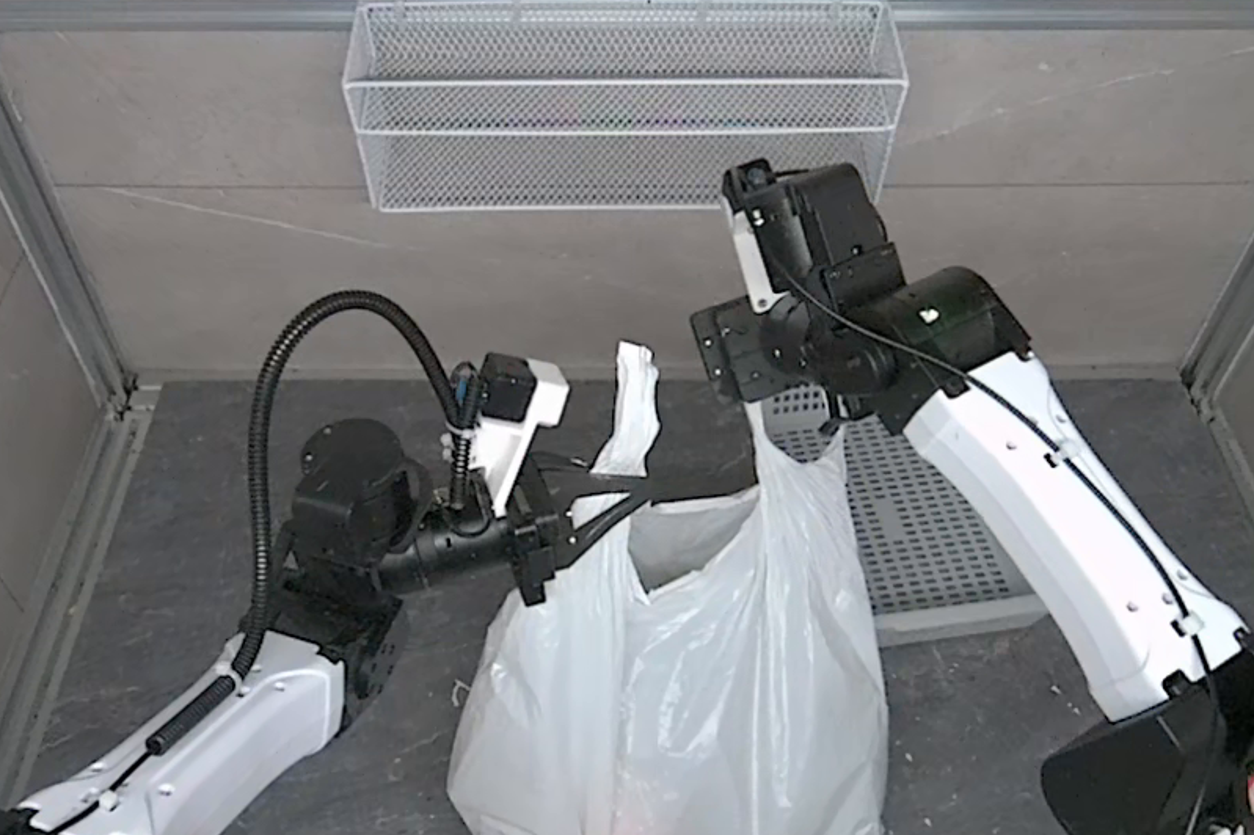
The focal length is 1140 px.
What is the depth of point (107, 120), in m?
1.032
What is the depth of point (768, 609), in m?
0.834
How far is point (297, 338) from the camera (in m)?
0.572
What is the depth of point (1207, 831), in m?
0.593
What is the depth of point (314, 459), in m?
0.634
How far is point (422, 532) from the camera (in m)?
0.677
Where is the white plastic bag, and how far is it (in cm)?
(688, 696), 82.0 cm
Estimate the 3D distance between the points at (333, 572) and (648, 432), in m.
0.206
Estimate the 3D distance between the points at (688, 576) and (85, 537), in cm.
65.5
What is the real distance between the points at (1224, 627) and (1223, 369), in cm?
82.9
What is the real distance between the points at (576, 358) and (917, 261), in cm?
58.6
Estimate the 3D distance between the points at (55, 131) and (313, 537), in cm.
63.1
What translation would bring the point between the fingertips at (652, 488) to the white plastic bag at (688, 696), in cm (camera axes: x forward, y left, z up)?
7.8, -2.9, -14.9
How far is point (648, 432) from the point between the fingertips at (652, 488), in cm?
5.2
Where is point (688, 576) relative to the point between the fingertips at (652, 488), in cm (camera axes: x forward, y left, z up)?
7.7, -2.9, -6.4
